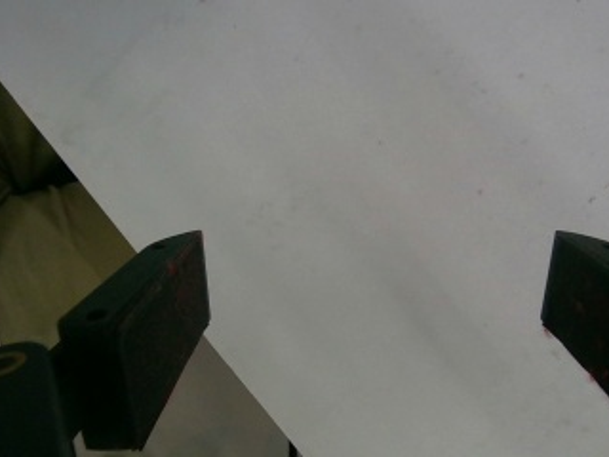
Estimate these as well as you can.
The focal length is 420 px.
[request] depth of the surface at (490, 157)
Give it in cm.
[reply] 24.3
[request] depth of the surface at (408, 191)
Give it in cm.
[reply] 25.1
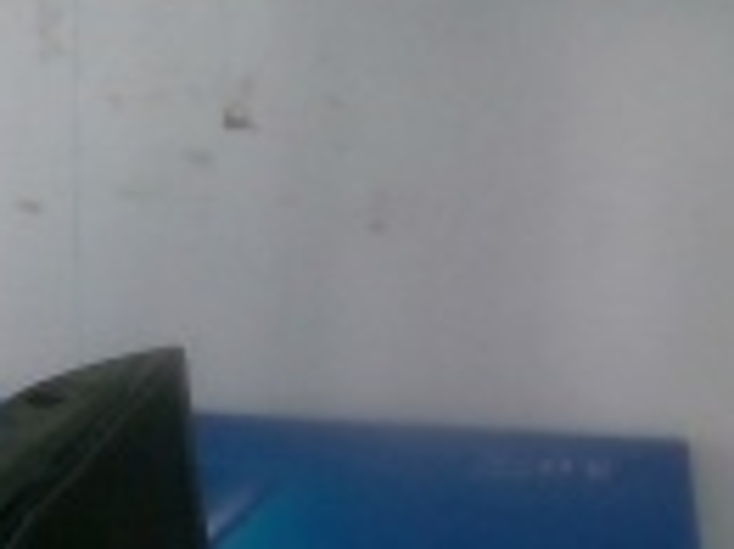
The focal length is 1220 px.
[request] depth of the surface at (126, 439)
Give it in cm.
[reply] 8.7
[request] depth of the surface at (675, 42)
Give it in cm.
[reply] 29.6
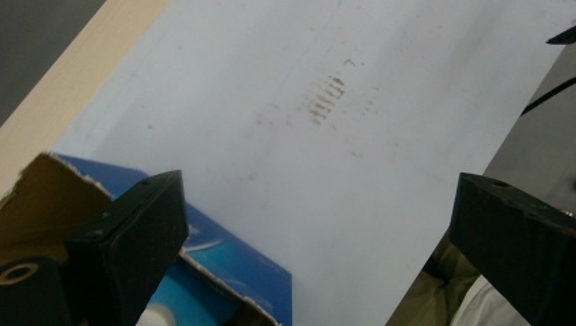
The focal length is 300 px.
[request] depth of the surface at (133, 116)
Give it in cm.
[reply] 40.3
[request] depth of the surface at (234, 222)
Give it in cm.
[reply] 39.0
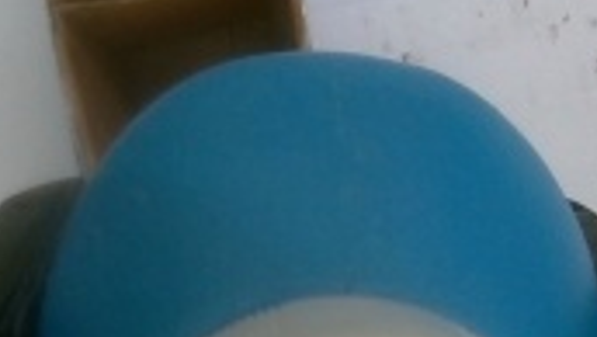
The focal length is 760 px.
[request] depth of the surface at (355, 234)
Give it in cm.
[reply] 7.3
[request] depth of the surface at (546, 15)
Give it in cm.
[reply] 48.1
